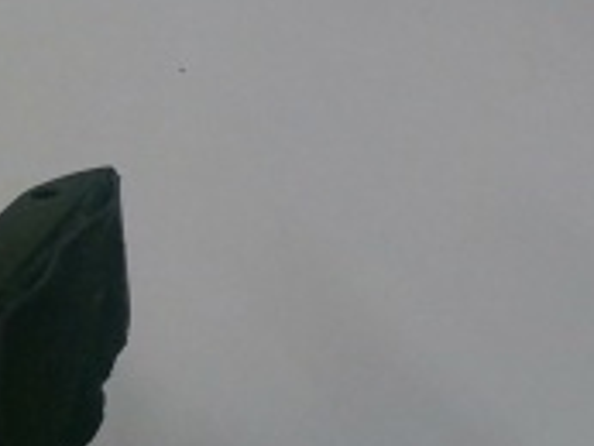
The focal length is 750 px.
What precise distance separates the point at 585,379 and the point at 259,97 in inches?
5.17

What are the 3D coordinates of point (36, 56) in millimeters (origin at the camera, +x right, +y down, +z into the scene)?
(-78, -50, 226)

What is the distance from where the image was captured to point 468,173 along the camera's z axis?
253mm

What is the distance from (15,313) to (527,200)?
21.1 centimetres

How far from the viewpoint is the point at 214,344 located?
17.9 centimetres

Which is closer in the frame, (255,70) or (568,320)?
(568,320)

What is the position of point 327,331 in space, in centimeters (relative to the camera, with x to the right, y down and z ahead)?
(0.8, 2.7, 19.1)

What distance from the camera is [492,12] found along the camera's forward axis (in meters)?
0.343

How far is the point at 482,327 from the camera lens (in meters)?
0.207

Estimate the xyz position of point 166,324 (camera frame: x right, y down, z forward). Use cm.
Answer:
(-3.0, 2.3, 17.9)

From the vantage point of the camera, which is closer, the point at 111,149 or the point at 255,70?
the point at 111,149

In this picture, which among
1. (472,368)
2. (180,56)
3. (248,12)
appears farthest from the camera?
(248,12)

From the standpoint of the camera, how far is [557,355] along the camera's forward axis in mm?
209

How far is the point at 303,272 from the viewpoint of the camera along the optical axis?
202 millimetres

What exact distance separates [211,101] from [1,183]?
71mm

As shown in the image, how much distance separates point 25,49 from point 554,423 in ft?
0.603

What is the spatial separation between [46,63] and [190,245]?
0.255ft

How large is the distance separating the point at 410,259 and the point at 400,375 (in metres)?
0.040

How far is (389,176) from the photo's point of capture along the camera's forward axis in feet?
0.781

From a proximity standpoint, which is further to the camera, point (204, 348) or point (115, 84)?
point (115, 84)

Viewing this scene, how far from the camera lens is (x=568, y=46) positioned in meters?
0.341

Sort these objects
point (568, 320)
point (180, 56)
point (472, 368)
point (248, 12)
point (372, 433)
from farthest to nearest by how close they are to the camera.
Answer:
point (248, 12) → point (180, 56) → point (568, 320) → point (472, 368) → point (372, 433)

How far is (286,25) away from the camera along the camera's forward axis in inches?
10.99
